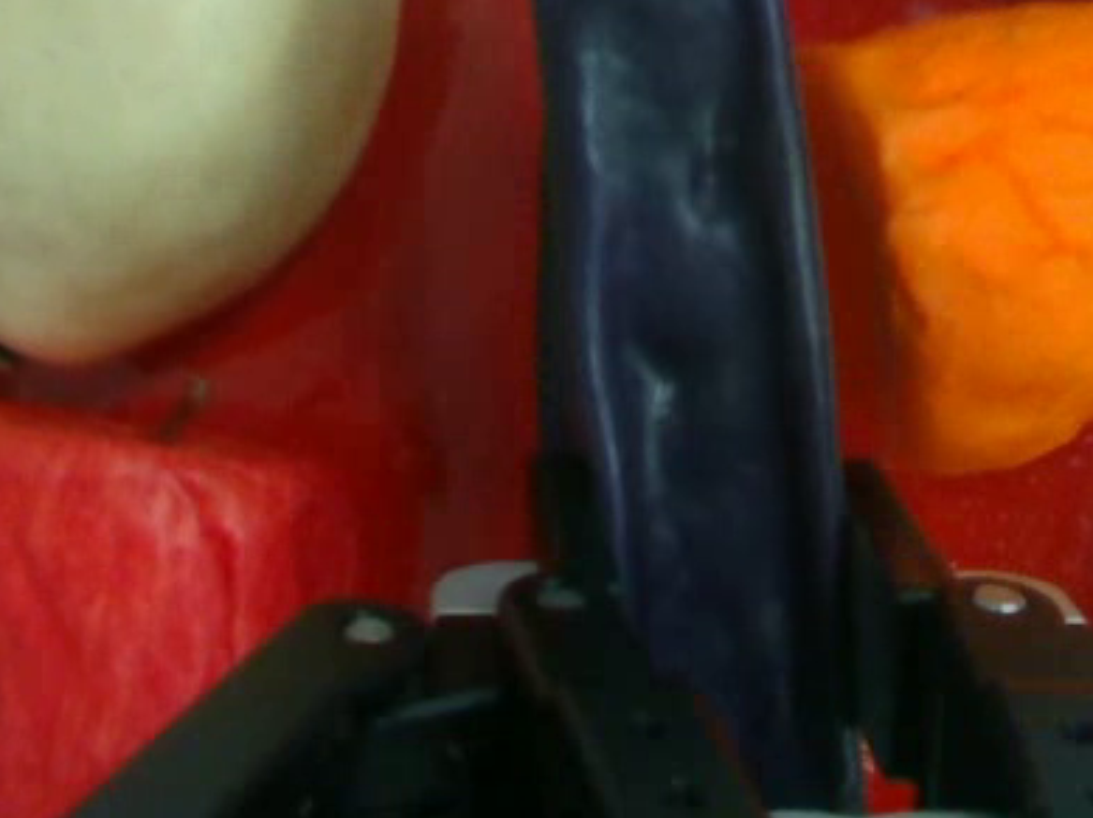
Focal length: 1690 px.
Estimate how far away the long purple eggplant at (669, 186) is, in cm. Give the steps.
True span ≈ 2.6 cm
Edges: (547, 199), (807, 173)
Span in pixels = √((807 - 547)² + (199 - 173)²) = 261 px
Distance = focal length · true span / span in pixels = 1690 · 2.6 / 261 = 16.8 cm
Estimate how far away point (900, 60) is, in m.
0.22
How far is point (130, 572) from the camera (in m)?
0.22
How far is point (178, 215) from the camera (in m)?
0.23
